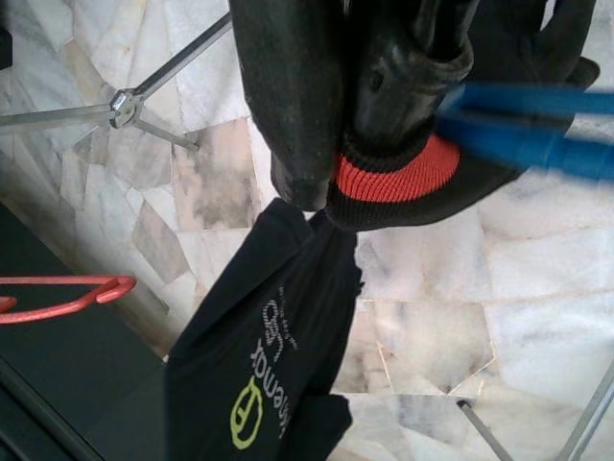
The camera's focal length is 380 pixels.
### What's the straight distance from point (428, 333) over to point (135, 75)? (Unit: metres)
1.098 metres

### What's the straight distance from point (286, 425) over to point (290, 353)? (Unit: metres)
0.101 metres

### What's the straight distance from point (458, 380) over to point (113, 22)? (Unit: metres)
1.372 metres

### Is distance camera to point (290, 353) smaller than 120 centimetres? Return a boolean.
True

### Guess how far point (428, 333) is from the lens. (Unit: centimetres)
103.1 centimetres

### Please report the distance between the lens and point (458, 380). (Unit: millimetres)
1056 millimetres

